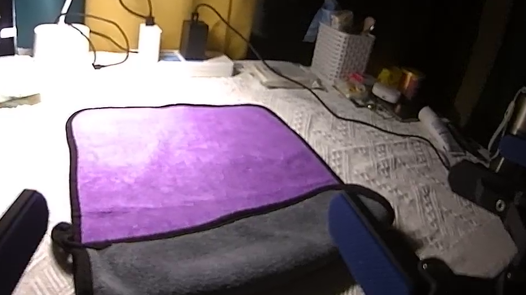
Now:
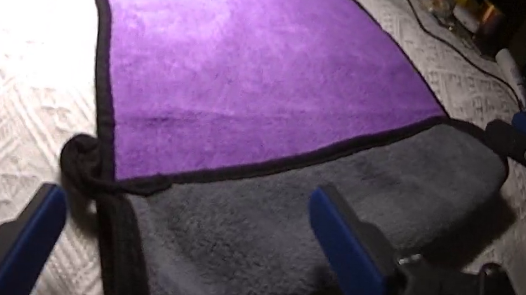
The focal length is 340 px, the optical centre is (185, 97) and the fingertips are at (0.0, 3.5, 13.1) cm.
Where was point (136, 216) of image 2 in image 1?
[90, 258]
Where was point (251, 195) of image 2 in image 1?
[156, 248]
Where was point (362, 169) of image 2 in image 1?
[240, 230]
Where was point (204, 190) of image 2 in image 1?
[129, 245]
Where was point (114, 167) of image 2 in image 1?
[81, 238]
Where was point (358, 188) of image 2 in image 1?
[235, 241]
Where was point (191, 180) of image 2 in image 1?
[122, 241]
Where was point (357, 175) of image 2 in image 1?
[236, 234]
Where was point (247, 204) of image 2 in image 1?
[153, 251]
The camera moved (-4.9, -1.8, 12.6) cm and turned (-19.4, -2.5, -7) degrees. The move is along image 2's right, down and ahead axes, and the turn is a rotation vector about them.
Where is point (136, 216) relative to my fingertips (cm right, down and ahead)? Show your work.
Match in image 1: (90, 258)
Lens distortion: too large to triangulate
Depth ≈ 12.0 cm
Right of the camera ≈ -1.8 cm
Down from the camera ≈ 4.4 cm
From the fingertips = (right, down, depth) − fingertips = (-1.8, 4.4, 12.0) − (0.0, 3.5, 13.1) = (-1.8, 0.9, -1.1) cm
Between the fingers? yes
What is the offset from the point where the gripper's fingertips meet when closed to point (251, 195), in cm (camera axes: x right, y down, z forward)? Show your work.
Match in image 1: (156, 248)
Lens distortion: too large to triangulate
Depth ≈ 14.7 cm
Right of the camera ≈ 3.0 cm
Down from the camera ≈ 4.4 cm
From the fingertips = (right, down, depth) − fingertips = (3.0, 4.4, 14.7) − (0.0, 3.5, 13.1) = (3.0, 0.9, 1.6) cm
Between the fingers? maybe
